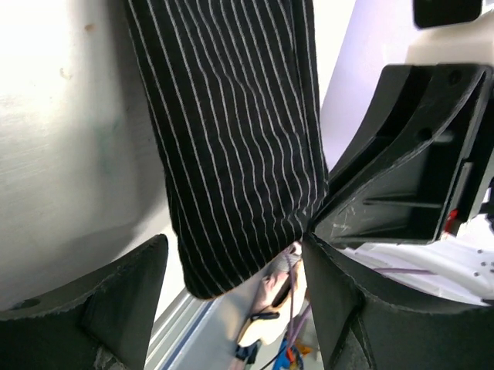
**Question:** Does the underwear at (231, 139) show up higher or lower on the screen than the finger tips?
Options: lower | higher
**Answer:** higher

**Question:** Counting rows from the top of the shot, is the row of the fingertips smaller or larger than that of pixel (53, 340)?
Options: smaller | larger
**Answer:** smaller

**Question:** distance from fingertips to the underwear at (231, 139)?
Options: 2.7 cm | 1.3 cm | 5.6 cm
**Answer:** 5.6 cm

